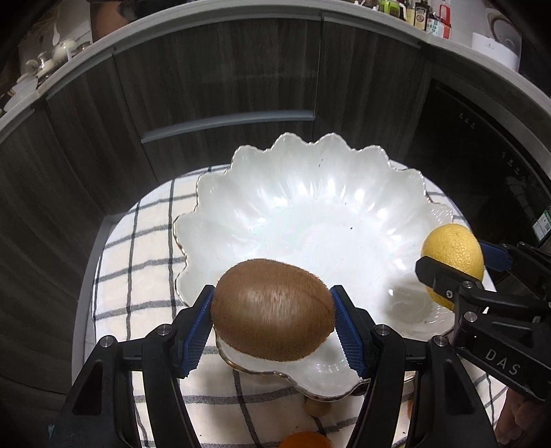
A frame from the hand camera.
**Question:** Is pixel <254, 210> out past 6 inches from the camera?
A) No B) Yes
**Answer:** B) Yes

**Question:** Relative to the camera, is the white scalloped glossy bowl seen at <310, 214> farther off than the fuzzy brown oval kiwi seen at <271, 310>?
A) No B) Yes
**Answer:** B) Yes

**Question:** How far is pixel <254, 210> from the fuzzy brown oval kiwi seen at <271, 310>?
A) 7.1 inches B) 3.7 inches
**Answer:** A) 7.1 inches

